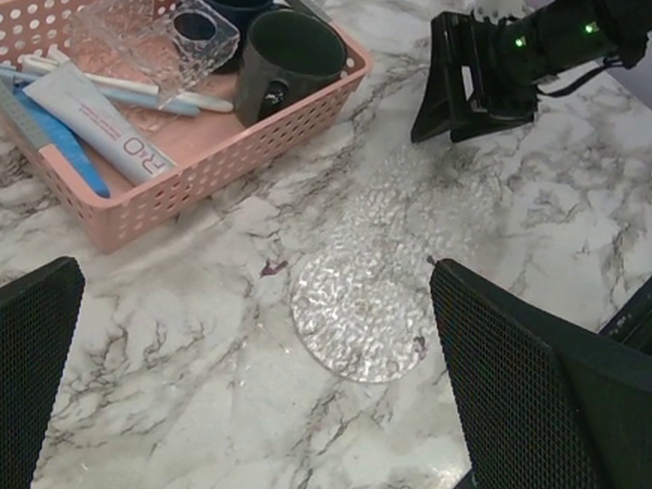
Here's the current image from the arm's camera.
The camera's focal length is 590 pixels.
Someone named the side of the white toothpaste tube at (x=65, y=93) that the dark green mug at (x=295, y=56) is on and got it wrong. Which side did they name, right or left?
Answer: Left.
Should a centred tool travel towards or away from the left side of the frame to grab the toothbrush at (x=32, y=63)?
Answer: Towards.
As the camera sees it, on which side, right or left, is the dark green mug at (x=295, y=56) free to be touched without a sideways swipe also catching the toothbrush at (x=32, y=63)?
Answer: Right.
Suppose the image is mirrored across its vertical midline. Is the white toothpaste tube at (x=65, y=93) then left or right of centre?
Answer: Right.
